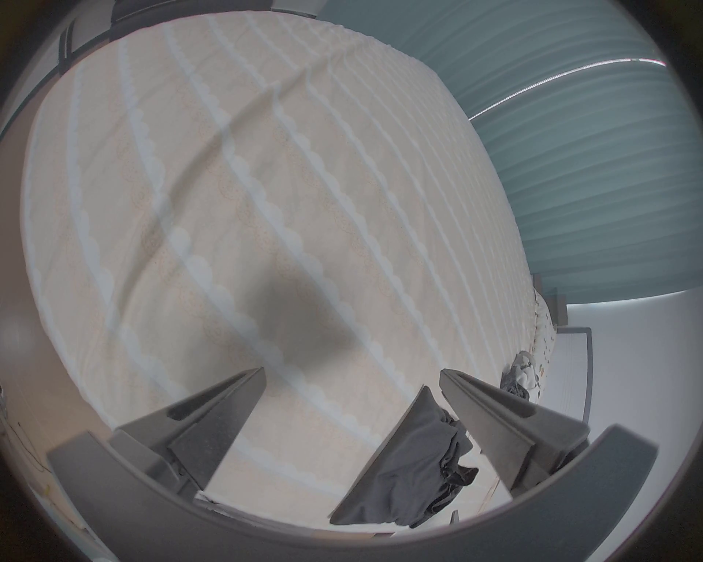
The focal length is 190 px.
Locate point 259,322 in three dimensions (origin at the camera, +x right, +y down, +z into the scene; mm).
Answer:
(-73, 33, 143)

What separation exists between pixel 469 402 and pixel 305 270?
0.498 feet

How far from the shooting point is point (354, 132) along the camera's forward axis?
222 millimetres

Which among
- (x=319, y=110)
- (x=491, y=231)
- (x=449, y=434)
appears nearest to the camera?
(x=319, y=110)

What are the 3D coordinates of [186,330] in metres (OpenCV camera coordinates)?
(-0.119, 0.036, 0.110)

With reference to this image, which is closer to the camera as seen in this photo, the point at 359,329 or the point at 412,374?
the point at 359,329

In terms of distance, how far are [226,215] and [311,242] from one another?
0.079 m

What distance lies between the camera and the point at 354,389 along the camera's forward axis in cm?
18.4

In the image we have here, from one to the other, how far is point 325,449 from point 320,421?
0.119 ft

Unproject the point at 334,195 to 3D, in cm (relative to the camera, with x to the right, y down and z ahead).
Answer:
(-1.6, -9.3, 19.5)

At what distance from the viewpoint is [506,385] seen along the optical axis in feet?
1.477

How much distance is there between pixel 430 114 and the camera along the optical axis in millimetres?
389

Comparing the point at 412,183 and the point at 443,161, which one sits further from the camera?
the point at 443,161

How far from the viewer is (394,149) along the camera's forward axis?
0.867 ft

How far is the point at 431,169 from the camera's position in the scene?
1.059 feet

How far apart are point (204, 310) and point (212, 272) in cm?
2.9

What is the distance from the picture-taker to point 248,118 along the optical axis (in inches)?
5.66

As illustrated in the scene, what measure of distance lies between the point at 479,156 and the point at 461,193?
1.535 ft

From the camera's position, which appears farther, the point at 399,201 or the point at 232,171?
the point at 399,201

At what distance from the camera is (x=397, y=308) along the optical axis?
8.96 inches

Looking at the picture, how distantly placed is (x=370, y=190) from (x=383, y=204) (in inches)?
0.96

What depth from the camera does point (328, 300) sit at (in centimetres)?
17.9

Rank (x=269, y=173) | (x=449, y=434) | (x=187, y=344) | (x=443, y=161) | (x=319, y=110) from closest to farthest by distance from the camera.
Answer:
(x=187, y=344) → (x=269, y=173) → (x=319, y=110) → (x=449, y=434) → (x=443, y=161)
